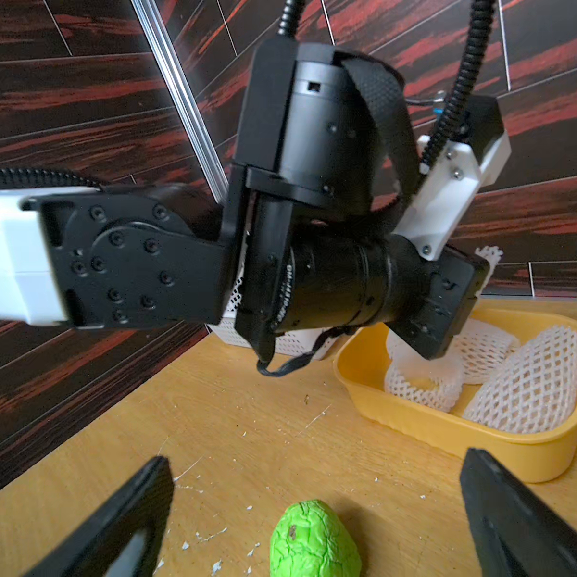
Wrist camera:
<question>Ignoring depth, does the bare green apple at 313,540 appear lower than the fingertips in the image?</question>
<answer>yes</answer>
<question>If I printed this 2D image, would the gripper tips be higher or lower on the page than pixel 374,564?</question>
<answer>higher</answer>
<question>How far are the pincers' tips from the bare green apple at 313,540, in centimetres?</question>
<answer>18.0 centimetres</answer>
